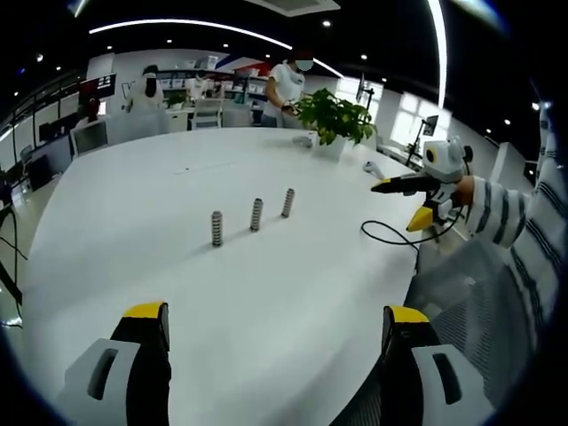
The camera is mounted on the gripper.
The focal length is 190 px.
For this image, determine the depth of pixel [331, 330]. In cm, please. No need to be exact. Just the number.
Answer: 19
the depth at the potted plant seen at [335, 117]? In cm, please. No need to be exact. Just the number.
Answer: 70
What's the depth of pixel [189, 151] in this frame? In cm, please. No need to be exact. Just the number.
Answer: 62
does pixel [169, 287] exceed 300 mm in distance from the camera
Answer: No.
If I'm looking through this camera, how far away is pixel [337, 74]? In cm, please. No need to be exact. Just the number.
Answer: 441
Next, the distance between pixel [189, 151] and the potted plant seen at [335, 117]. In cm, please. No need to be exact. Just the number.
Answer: 62
